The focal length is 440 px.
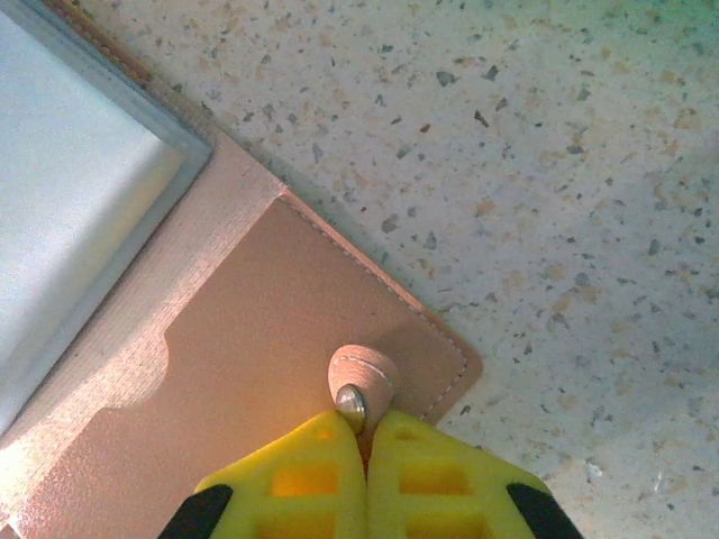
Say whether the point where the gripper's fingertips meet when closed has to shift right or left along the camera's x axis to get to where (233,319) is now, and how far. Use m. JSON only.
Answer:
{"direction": "left", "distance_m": 0.030}

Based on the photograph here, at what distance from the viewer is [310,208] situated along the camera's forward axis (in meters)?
0.100

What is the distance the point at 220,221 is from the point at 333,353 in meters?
0.039

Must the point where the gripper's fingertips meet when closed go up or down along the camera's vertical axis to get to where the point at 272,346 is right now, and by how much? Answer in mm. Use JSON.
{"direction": "up", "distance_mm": 19}

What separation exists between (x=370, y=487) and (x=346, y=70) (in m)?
0.085

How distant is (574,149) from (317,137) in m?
0.056

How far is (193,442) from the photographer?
0.326 feet

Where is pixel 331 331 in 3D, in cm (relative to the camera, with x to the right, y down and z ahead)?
(-0.6, 1.3, 9.6)

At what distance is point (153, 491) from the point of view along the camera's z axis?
0.329 ft

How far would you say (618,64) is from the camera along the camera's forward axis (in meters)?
0.092

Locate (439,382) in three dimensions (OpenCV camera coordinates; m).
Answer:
(0.017, 0.024, 0.096)

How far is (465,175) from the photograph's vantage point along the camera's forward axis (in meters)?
0.096

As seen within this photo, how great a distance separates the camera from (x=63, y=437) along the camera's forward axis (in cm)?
10.3

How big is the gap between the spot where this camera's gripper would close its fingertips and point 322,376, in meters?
0.016

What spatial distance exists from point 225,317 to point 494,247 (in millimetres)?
62

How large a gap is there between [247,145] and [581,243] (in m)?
0.077

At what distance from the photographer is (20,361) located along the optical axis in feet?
0.328

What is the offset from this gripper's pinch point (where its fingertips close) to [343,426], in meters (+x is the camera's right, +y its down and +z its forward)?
(-0.005, -0.005, -0.009)

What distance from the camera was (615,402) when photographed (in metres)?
0.093

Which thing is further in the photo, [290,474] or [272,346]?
[272,346]

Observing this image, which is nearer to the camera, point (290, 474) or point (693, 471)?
point (290, 474)

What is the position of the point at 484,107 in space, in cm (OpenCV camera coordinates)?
(2.7, -3.6, 9.5)

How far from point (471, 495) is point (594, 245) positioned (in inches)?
2.34

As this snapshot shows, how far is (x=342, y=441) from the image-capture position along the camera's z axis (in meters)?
0.077

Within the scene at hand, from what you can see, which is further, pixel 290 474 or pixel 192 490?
pixel 192 490
